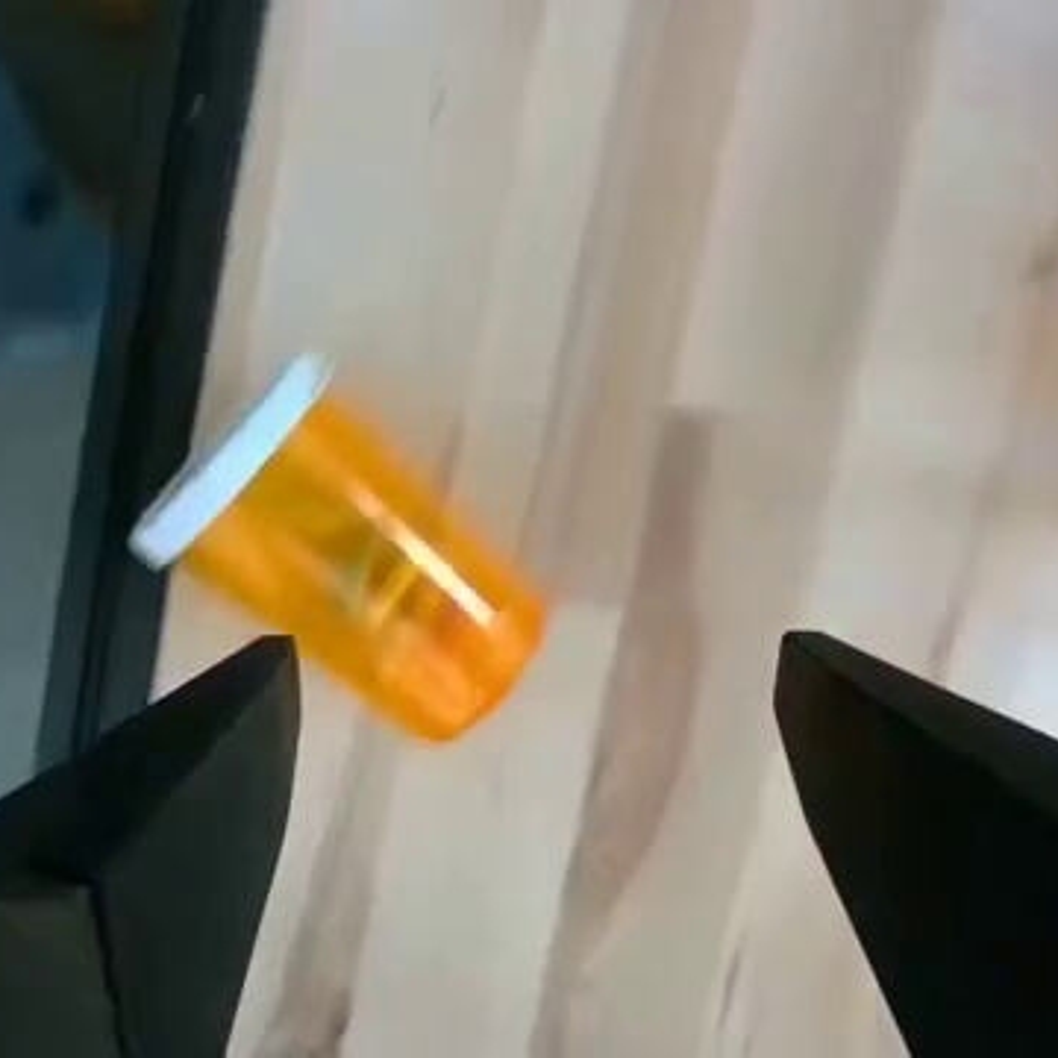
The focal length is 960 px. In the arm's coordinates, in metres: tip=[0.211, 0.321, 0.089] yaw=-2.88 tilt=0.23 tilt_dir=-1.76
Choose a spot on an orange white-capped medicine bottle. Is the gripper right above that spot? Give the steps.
Orange white-capped medicine bottle: pixel (295, 515)
Where the gripper would land: (488, 569)
Offset right in the picture ≈ -0.033 m
Offset up in the picture ≈ 0.011 m
Picture right, in the arm's axes = (cos(yaw), sin(yaw)) = (cos(-2.88), sin(-2.88)) = (-0.966, -0.259)
Picture up, in the arm's axes = (-sin(yaw), cos(yaw)) = (0.259, -0.966)
Move = offset right · picture right + offset up · picture up = -0.033 · (-0.966, -0.259) + 0.011 · (0.259, -0.966) = (0.035, -0.002) m
Goal = tip + move = (0.211, 0.321) + (0.035, -0.002) = (0.246, 0.319) m
Length of the move = √(0.035² + (-0.002)²) = 0.035 m
Lined up (within 0.02 m)? 0.035 ≥ 0.02, so no
